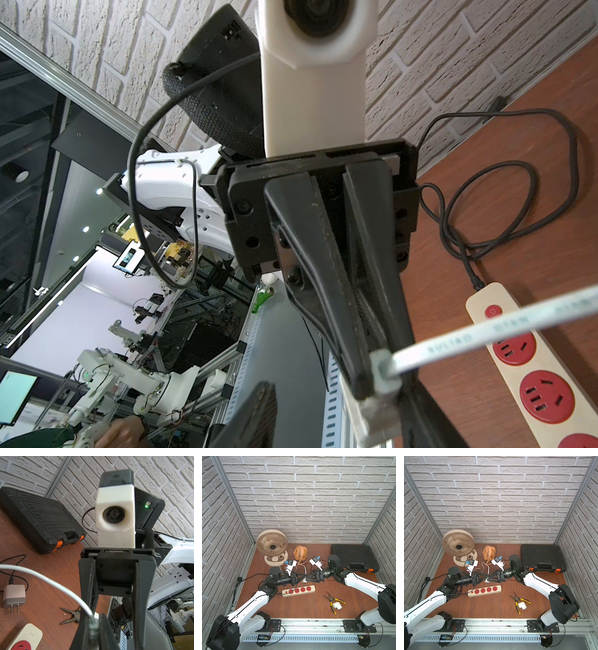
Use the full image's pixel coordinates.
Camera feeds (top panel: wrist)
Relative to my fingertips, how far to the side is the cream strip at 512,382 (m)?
That's 0.151 m right.
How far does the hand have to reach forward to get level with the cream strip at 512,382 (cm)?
About 10.3 cm, forward only.
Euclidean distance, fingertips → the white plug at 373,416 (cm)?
Around 1.2 cm, I'd say.
